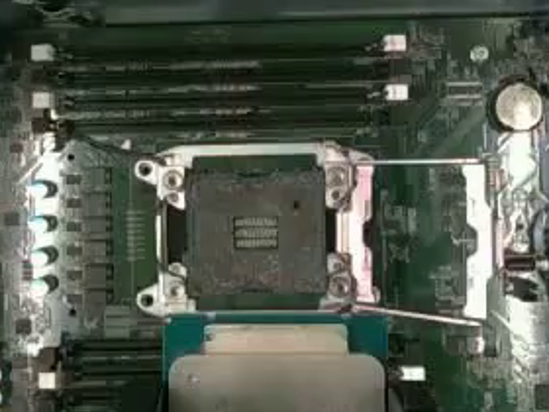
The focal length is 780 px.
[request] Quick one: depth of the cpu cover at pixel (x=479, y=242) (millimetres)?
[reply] 342 millimeters.
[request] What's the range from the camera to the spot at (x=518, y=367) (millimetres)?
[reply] 345 millimeters.
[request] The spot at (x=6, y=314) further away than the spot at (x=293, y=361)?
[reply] Yes.
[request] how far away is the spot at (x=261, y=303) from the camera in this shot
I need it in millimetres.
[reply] 336 millimeters.
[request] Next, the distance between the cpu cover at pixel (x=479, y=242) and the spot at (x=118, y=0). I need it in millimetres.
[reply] 183 millimeters.
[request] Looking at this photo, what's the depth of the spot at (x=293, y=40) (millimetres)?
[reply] 333 millimeters.
